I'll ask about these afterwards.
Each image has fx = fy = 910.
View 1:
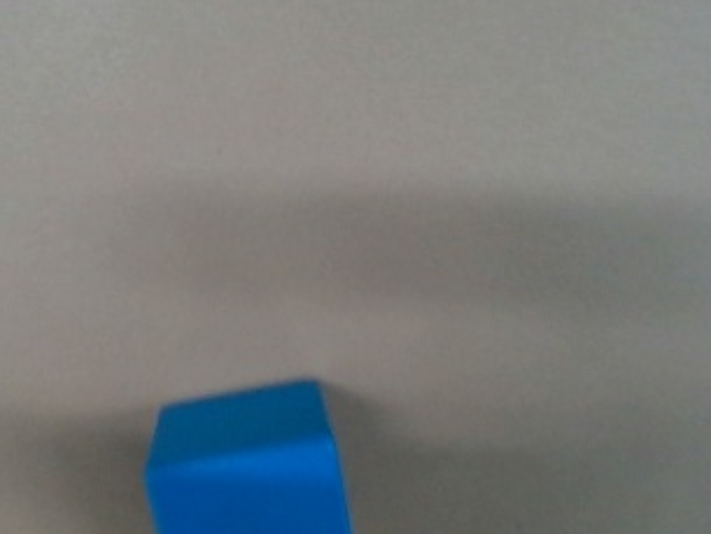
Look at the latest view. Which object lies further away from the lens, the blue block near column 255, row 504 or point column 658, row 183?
point column 658, row 183
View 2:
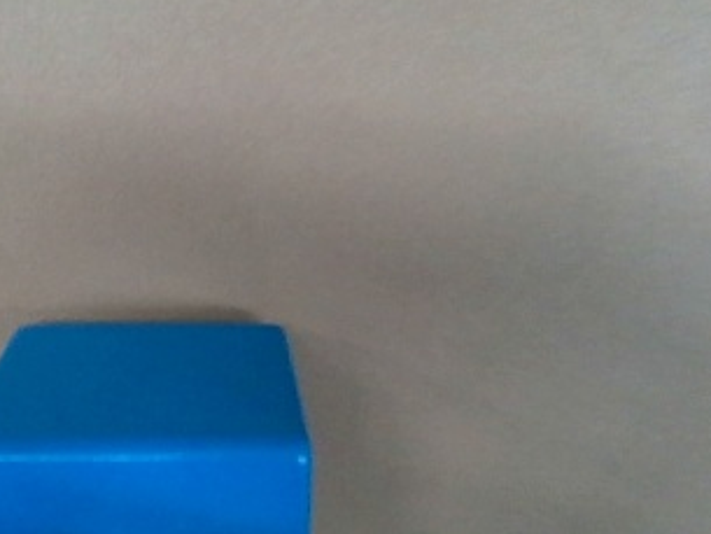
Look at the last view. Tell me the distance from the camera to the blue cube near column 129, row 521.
12.1 cm
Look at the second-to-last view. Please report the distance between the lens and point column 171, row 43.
24.8 cm
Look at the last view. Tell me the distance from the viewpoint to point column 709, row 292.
17.9 cm
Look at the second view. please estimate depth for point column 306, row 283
16.9 cm
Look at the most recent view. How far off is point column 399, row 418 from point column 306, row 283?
3.3 cm
